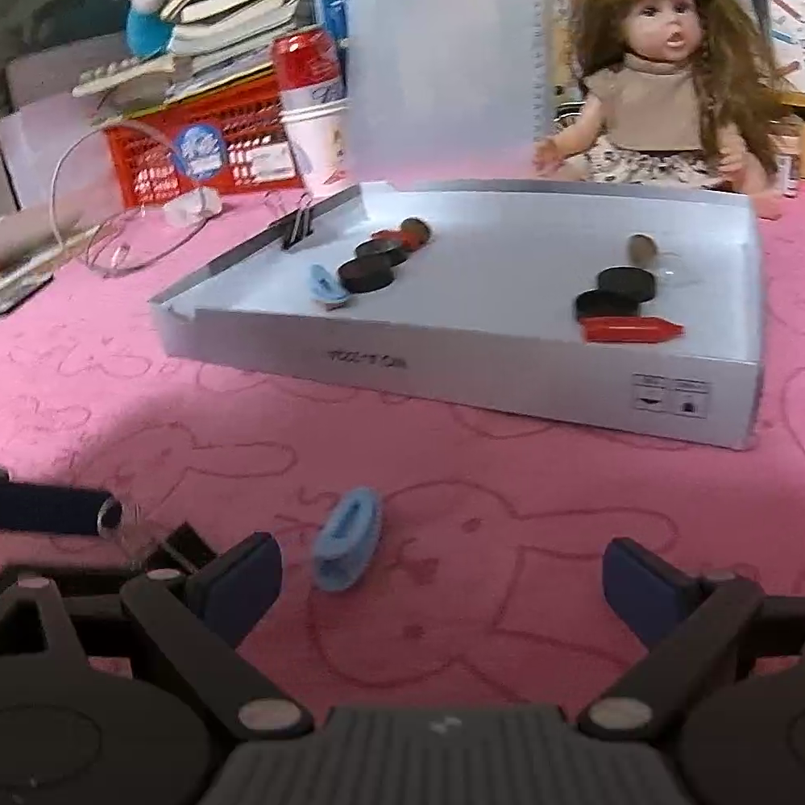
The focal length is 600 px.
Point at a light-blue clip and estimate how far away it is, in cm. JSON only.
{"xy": [348, 538], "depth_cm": 17.3}
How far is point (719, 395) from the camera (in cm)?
18.9
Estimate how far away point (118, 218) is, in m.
0.748
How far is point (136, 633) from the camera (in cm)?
7.4
